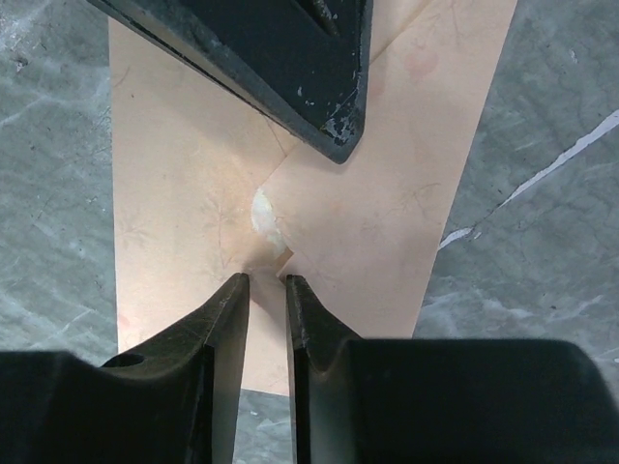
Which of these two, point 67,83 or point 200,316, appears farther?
point 67,83

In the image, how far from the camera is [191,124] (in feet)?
0.428

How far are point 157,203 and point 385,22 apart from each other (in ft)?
0.300

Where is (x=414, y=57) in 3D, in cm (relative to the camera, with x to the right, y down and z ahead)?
(3.0, -5.0, 12.2)

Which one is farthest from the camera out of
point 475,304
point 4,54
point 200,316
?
point 475,304

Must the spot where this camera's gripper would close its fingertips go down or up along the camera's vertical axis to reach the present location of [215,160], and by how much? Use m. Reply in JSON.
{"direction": "up", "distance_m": 0.041}

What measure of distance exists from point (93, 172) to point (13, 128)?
0.095ft

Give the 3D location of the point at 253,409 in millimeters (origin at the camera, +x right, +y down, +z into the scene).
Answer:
(-24, 77, 180)

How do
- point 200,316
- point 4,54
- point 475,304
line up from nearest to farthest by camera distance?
1. point 200,316
2. point 4,54
3. point 475,304

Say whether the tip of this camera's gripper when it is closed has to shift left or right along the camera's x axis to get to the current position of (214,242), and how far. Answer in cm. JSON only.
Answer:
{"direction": "left", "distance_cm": 1.9}

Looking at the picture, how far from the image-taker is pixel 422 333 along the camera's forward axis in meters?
0.163

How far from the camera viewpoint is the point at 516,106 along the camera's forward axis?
129 mm

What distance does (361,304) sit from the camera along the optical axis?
0.157 meters

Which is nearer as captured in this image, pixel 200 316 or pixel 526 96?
pixel 200 316

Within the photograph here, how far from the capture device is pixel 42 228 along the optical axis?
0.147m

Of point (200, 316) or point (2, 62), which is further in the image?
point (2, 62)

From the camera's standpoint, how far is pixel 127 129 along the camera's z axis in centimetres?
13.2

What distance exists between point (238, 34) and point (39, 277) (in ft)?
0.441

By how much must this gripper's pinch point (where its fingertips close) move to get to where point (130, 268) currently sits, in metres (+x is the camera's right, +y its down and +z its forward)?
(-0.052, -0.004, 0.004)

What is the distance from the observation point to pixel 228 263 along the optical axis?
0.150 m

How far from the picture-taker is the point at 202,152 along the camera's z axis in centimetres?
13.4

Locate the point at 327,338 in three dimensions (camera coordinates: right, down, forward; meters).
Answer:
(0.003, 0.022, 0.086)

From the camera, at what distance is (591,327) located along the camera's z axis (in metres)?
0.161

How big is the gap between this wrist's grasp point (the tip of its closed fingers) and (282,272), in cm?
0.7

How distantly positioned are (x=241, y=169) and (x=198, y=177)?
15mm

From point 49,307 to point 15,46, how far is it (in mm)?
97

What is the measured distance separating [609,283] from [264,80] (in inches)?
5.64
